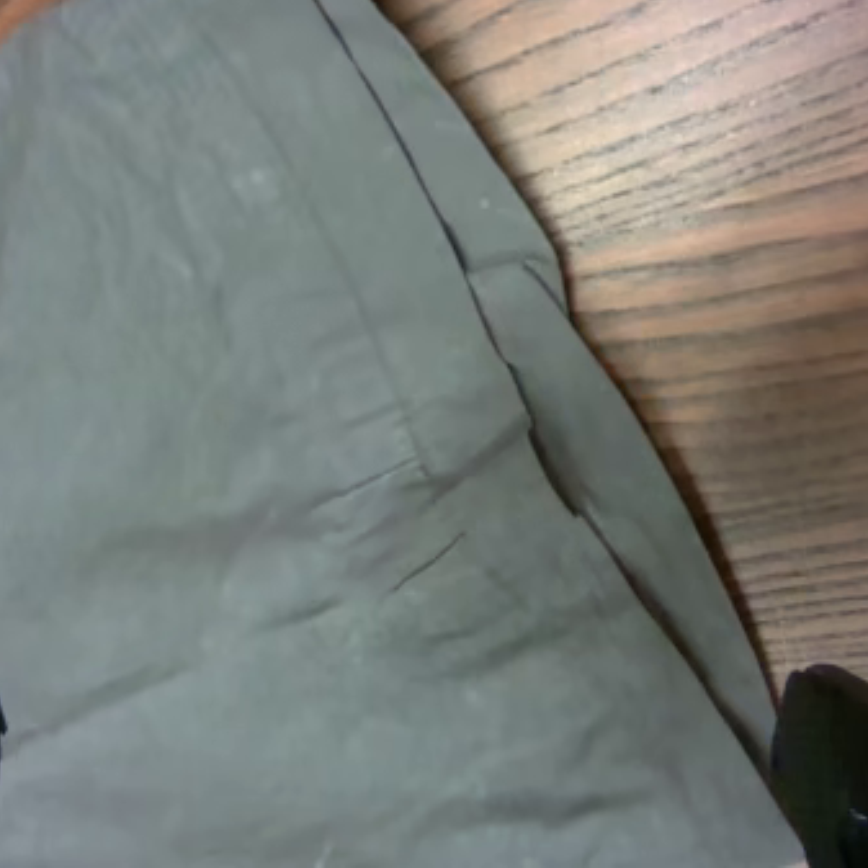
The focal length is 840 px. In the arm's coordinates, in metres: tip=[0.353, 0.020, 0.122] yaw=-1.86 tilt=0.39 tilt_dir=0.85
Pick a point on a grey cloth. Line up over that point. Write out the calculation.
Grey cloth: pixel (132, 415)
Where the gripper would land: (571, 409)
Gap right in the picture ≈ -0.139 m
Gap up in the picture ≈ -0.017 m
Picture right, in the arm's axes = (cos(yaw), sin(yaw)) = (cos(-1.86), sin(-1.86)) = (-0.285, -0.958)
Picture up, in the arm's axes = (-sin(yaw), cos(yaw)) = (0.958, -0.285)
Move = gap right × picture right + gap up × picture up = -0.139 × (-0.285, -0.958) + (-0.017) × (0.958, -0.285) = (0.023, 0.138) m
Target = tip + move = (0.353, 0.020) + (0.023, 0.138) = (0.376, 0.158) m
Length of the move = √(0.023² + 0.138²) = 0.140 m
Lined up before the move (within 0.02 m)? 0.140 ≥ 0.02, so no
